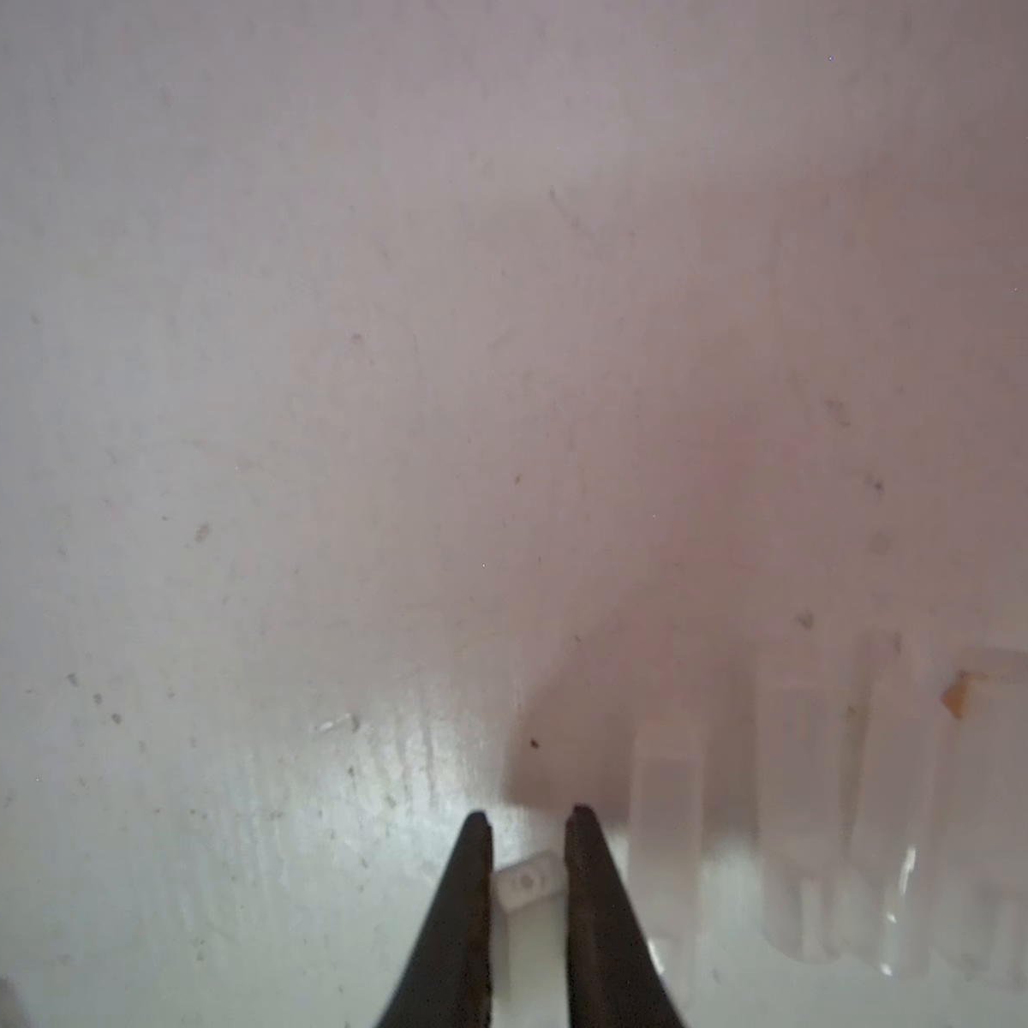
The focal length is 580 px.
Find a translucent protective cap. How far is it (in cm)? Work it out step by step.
Position in the image: (800, 704)
Opposite edges: (799, 639), (799, 959)
Apparent size = 959 − 639 = 320 px
True size ≈ 5.6 cm
Distance from the camera = focal length × true size / apparent size = 580 × 5.6 / 320 = 10.2 cm
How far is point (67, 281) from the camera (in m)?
0.100
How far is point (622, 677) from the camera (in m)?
0.099
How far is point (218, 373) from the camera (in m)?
0.099
